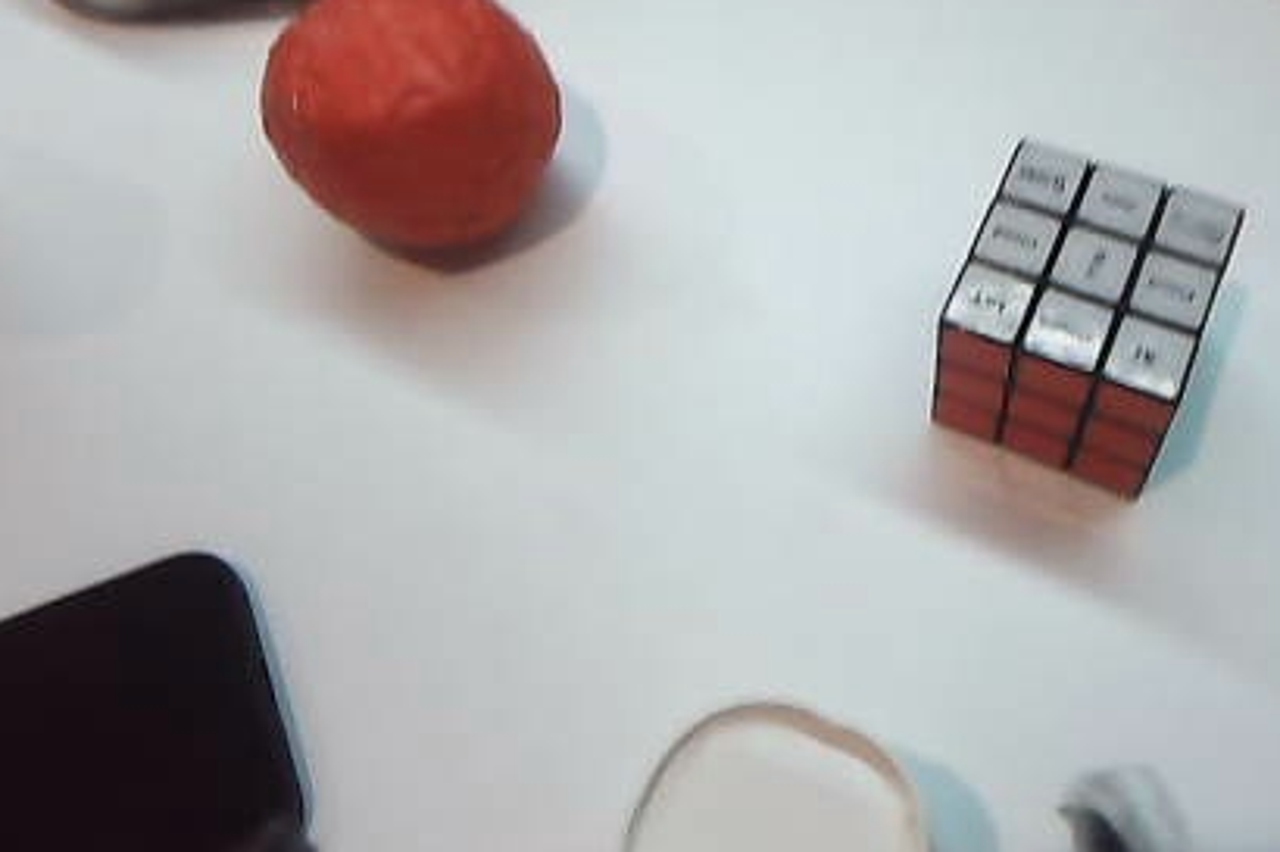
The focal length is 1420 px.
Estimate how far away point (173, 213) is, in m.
0.411
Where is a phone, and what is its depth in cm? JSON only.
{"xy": [45, 775], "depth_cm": 32.3}
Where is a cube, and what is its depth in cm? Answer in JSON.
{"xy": [1078, 307], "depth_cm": 32.8}
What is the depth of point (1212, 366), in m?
0.383
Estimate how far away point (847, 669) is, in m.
0.344
